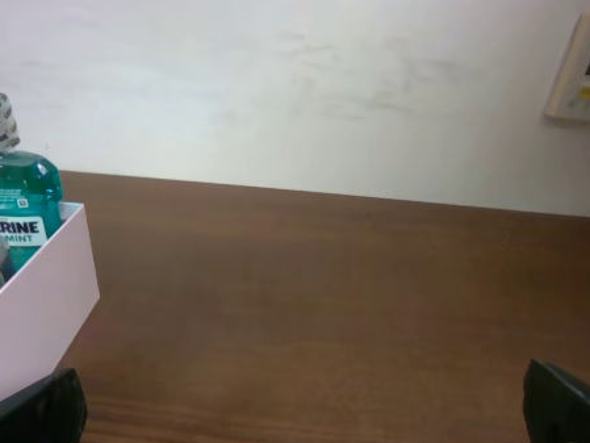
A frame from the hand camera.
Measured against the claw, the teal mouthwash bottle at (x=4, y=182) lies left.
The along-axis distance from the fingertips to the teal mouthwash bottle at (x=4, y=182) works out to 0.203 metres.
